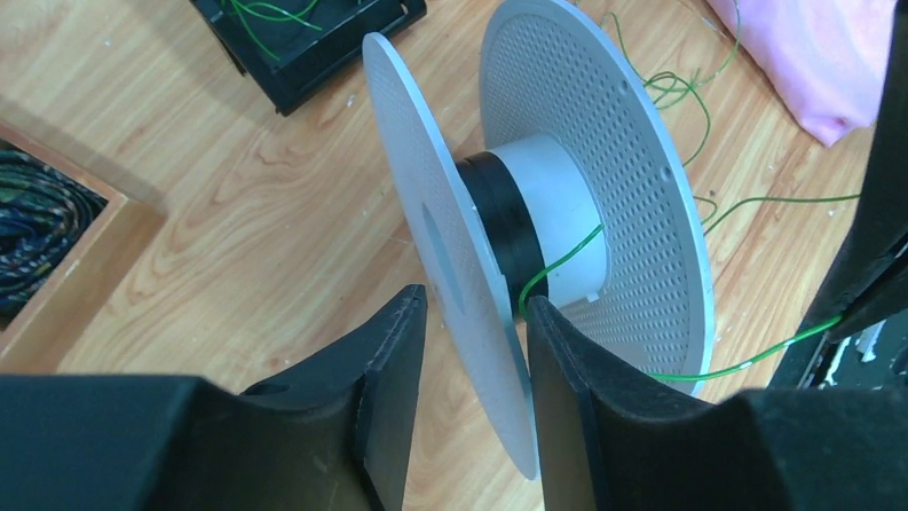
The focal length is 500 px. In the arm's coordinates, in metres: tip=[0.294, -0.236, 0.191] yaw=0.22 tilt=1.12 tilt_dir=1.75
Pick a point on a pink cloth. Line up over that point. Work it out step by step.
Pink cloth: at (814, 4)
Going straight down, the gripper lands at: (475, 302)
Gap right in the picture ~ 0.269 m
Gap up in the picture ~ 0.256 m
Picture right, in the arm's axes = (cos(yaw), sin(yaw)) = (cos(0.22), sin(0.22)) = (0.976, 0.218)
Picture up, in the arm's axes = (-sin(yaw), cos(yaw)) = (-0.218, 0.976)
Move = gap right * picture right + gap up * picture up = 0.269 * (0.976, 0.218) + 0.256 * (-0.218, 0.976) = (0.207, 0.308) m
New position = tip + move = (0.294, -0.236) + (0.207, 0.308) = (0.501, 0.072) m
Distance to move = sqrt(0.207**2 + 0.308**2) = 0.371 m
Lined up already (within 0.02 m)? 0.371 >= 0.02, so no
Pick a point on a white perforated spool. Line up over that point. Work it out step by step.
White perforated spool: at (561, 89)
Going straight down, the gripper lands at: (475, 302)
Gap right in the picture ~ 0.031 m
Gap up in the picture ~ 0.081 m
Picture right, in the arm's axes = (cos(yaw), sin(yaw)) = (cos(0.22), sin(0.22)) = (0.976, 0.218)
Picture up, in the arm's axes = (-sin(yaw), cos(yaw)) = (-0.218, 0.976)
Move = gap right * picture right + gap up * picture up = 0.031 * (0.976, 0.218) + 0.081 * (-0.218, 0.976) = (0.013, 0.086) m
New position = tip + move = (0.294, -0.236) + (0.013, 0.086) = (0.307, -0.150) m
Distance to move = sqrt(0.013**2 + 0.086**2) = 0.087 m
Lined up already (within 0.02 m)? 0.087 >= 0.02, so no
